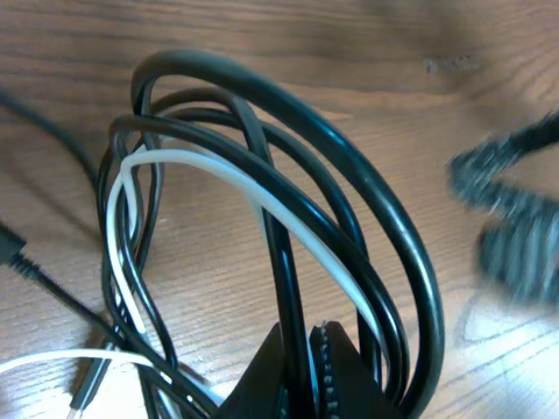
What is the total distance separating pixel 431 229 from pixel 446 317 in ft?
0.266

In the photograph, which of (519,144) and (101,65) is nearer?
(519,144)

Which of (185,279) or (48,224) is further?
(185,279)

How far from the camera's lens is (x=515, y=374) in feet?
1.209

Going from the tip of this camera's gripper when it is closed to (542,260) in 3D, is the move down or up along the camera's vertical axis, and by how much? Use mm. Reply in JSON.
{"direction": "up", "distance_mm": 22}

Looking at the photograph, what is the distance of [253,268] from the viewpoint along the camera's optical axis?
10.22 inches

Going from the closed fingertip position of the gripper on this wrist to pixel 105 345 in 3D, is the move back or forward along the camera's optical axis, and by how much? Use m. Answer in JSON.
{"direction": "forward", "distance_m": 0.119}

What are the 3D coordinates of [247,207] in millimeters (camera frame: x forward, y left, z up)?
(262, 21, 1)

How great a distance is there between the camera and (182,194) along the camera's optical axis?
24.4 cm

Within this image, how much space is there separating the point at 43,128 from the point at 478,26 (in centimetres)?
41.8

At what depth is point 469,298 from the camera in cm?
34.9

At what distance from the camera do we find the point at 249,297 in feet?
0.843

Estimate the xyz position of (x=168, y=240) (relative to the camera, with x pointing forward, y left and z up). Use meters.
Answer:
(0.238, 0.068, -0.019)

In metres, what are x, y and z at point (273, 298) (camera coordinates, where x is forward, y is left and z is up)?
(0.264, 0.004, -0.062)

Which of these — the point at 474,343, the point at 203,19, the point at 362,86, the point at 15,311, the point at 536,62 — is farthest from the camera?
the point at 536,62

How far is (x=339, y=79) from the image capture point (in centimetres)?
30.6

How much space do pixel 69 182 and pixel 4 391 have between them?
0.361ft

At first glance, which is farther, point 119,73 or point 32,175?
point 119,73

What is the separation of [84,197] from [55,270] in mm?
42

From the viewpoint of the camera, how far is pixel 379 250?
1.007 feet

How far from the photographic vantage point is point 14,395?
20.0 centimetres

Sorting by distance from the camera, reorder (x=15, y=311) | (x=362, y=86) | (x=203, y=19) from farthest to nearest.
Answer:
(x=362, y=86) > (x=203, y=19) > (x=15, y=311)

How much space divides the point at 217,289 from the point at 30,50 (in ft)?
0.563

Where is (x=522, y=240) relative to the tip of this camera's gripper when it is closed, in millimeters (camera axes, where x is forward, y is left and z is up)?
(-11, -50, 27)

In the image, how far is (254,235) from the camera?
0.860 ft

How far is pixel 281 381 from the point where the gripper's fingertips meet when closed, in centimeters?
2.7

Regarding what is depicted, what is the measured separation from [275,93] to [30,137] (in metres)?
0.190
